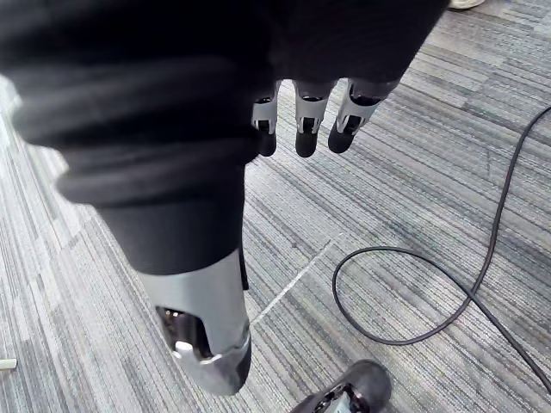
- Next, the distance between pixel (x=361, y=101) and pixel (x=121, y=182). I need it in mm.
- 123 millimetres
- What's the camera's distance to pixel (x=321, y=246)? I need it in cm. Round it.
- 47 centimetres
